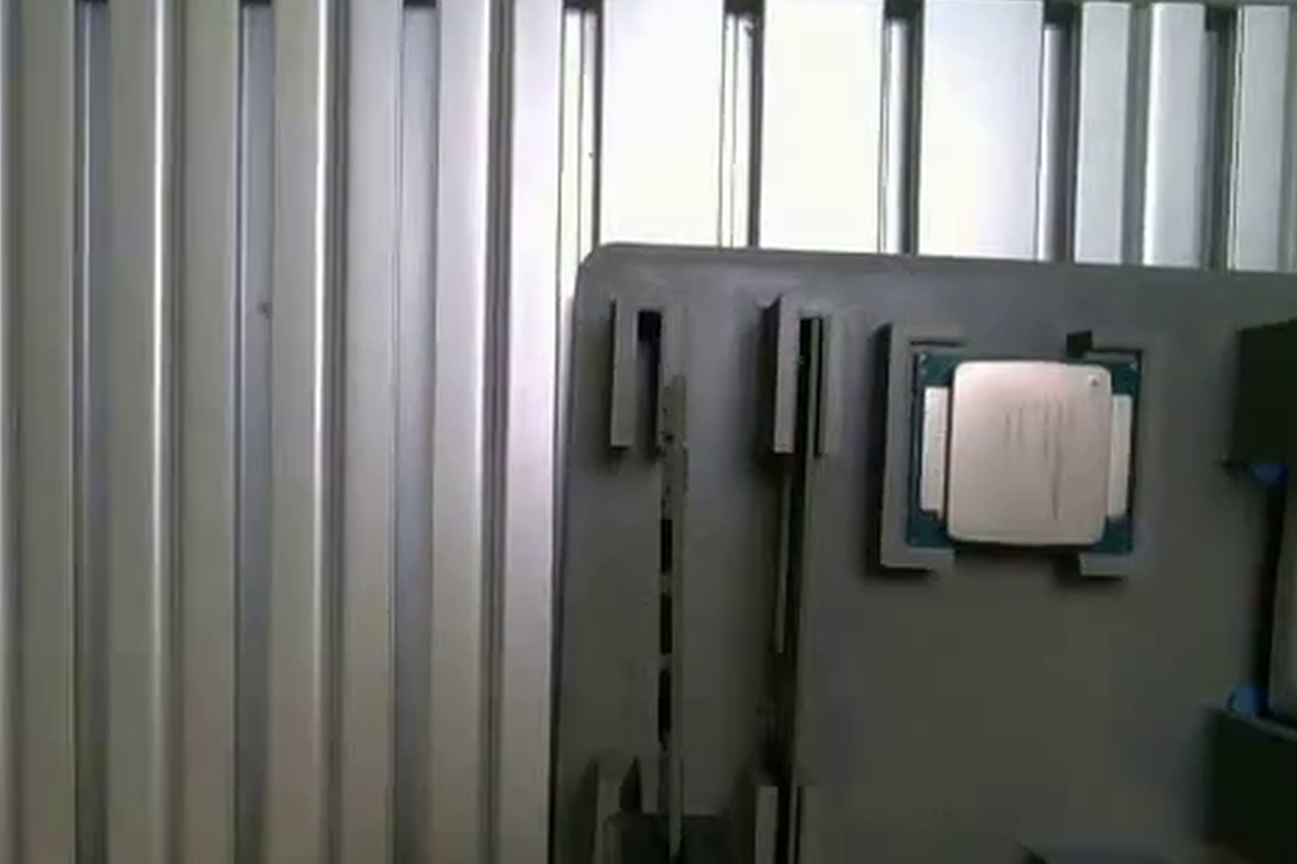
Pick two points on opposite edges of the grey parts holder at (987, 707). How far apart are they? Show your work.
Actual size ≈ 17.2 cm
Opposite edges: (563, 593), (1263, 623)
Apparent size = sqrt((1263 - 563)^2 + (623 - 593)^2) = 701 px
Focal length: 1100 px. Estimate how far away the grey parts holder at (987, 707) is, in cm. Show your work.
Distance = focal length * actual size / apparent size = 1100 * 17.2 / 701 = 27.0 cm
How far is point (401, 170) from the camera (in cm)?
26.9
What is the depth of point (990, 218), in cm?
26.9
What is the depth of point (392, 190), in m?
0.268
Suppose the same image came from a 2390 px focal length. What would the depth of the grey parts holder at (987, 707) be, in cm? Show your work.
Distance = focal length * actual size / apparent size = 2390 * 17.2 / 701 = 58.6 cm
